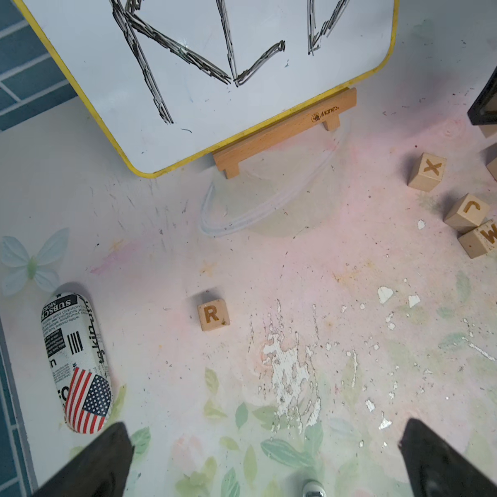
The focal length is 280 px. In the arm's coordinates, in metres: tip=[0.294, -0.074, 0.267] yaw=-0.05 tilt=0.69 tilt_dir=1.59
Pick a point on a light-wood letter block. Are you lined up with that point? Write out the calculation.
Light-wood letter block: at (214, 318)
Going straight down, the gripper lands at: (277, 357)
Error right in the picture ≈ -0.073 m
Error up in the picture ≈ 0.043 m
Picture right, in the arm's axes = (cos(yaw), sin(yaw)) = (cos(-0.05), sin(-0.05)) = (0.999, -0.050)
Picture up, in the arm's axes = (-sin(yaw), cos(yaw)) = (0.050, 0.999)
Move = error right × picture right + error up × picture up = -0.073 × (0.999, -0.050) + 0.043 × (0.050, 0.999) = (-0.071, 0.047) m
New position = tip + move = (0.294, -0.074) + (-0.071, 0.047) = (0.223, -0.027) m
Distance to move = √((-0.071)² + 0.047²) = 0.085 m
Lined up (within 0.02 m)? 0.085 ≥ 0.02, so no
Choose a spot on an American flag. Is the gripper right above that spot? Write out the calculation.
American flag: at (88, 404)
Going straight down, the gripper lands at: (277, 357)
Error right in the picture ≈ -0.217 m
Error up in the picture ≈ -0.047 m
Picture right, in the arm's axes = (cos(yaw), sin(yaw)) = (cos(-0.05), sin(-0.05)) = (0.999, -0.050)
Picture up, in the arm's axes = (-sin(yaw), cos(yaw)) = (0.050, 0.999)
Move = error right × picture right + error up × picture up = -0.217 × (0.999, -0.050) + (-0.047) × (0.050, 0.999) = (-0.219, -0.036) m
New position = tip + move = (0.294, -0.074) + (-0.219, -0.036) = (0.075, -0.110) m
Distance to move = √((-0.219)² + (-0.036)²) = 0.222 m
Lined up (within 0.02 m)? 0.222 ≥ 0.02, so no
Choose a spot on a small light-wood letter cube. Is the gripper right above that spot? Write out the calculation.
Small light-wood letter cube: at (469, 211)
Going straight down, the gripper lands at: (277, 357)
Error right in the picture ≈ 0.230 m
Error up in the picture ≈ 0.160 m
Picture right, in the arm's axes = (cos(yaw), sin(yaw)) = (cos(-0.05), sin(-0.05)) = (0.999, -0.050)
Picture up, in the arm's axes = (-sin(yaw), cos(yaw)) = (0.050, 0.999)
Move = error right × picture right + error up × picture up = 0.230 × (0.999, -0.050) + 0.160 × (0.050, 0.999) = (0.238, 0.148) m
New position = tip + move = (0.294, -0.074) + (0.238, 0.148) = (0.532, 0.074) m
Distance to move = √(0.238² + 0.148²) = 0.280 m
Lined up (within 0.02 m)? 0.280 ≥ 0.02, so no
